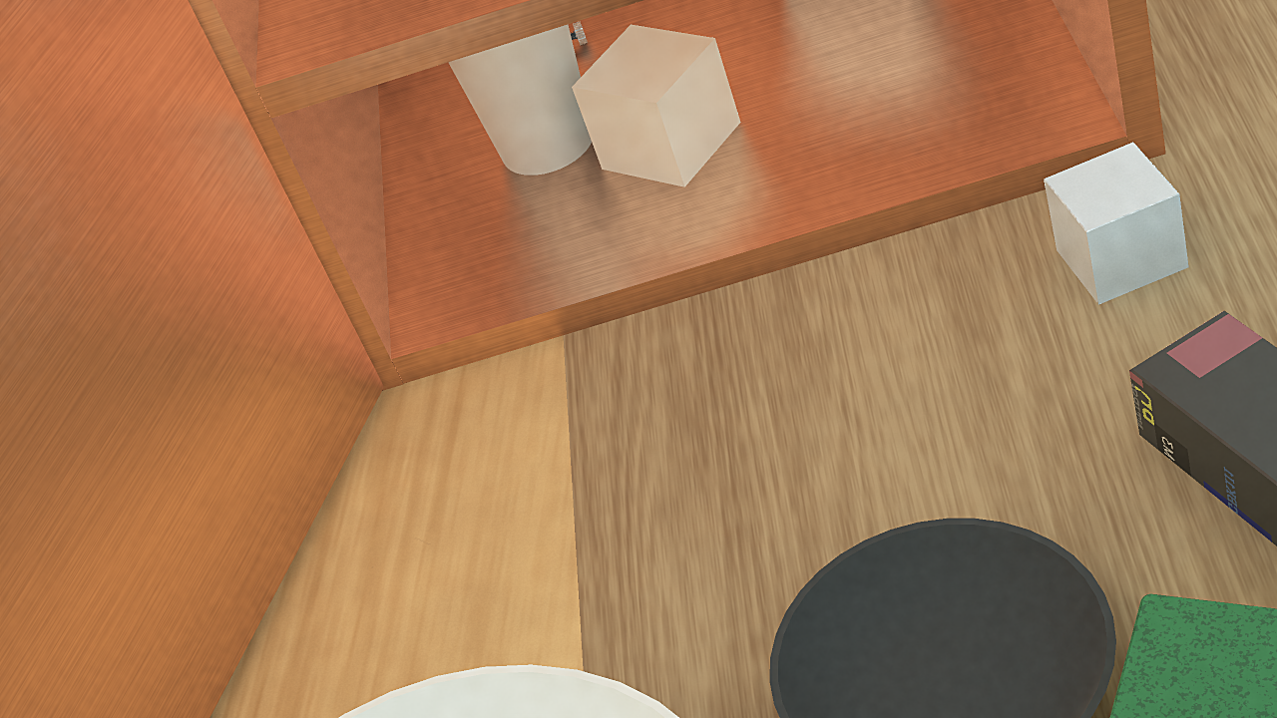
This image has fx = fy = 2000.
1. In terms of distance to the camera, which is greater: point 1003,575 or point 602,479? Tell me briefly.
Point 602,479, by depth.
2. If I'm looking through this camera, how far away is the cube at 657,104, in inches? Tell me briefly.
The cube at 657,104 sits about 35.6 inches away.
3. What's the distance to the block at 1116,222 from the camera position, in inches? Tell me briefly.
Roughly 31.5 inches.
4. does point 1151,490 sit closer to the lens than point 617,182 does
Yes.
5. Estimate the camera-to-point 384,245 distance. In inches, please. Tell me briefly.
Depth: 38.0 inches.
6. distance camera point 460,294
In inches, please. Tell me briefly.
36.4 inches from the camera.
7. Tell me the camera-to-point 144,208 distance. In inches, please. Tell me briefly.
Roughly 29.5 inches from the viewpoint.
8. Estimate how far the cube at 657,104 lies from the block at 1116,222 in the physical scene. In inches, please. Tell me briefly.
Somewhere around 8.6 inches.
